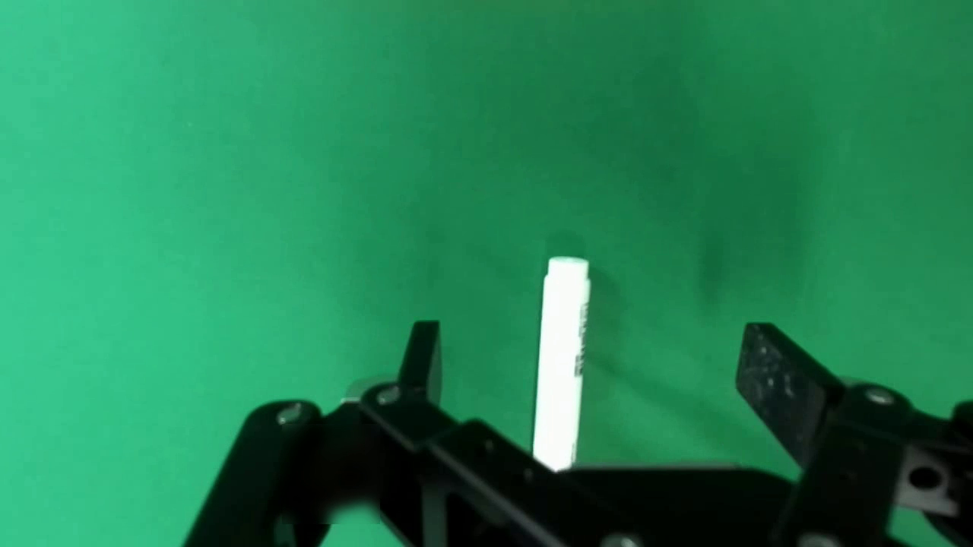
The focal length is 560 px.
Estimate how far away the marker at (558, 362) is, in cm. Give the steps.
Actual size: about 1.5 cm
Endpoints: (538, 361), (581, 365)
Size in the image = sqrt((581 - 538)^2 + (365 - 361)^2) = 43 px
Distance from the camera = focal length * actual size / size in the image = 560 * 1.5 / 43 = 19.5 cm
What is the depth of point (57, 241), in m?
0.20
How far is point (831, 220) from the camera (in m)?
0.18
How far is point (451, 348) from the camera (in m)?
0.20
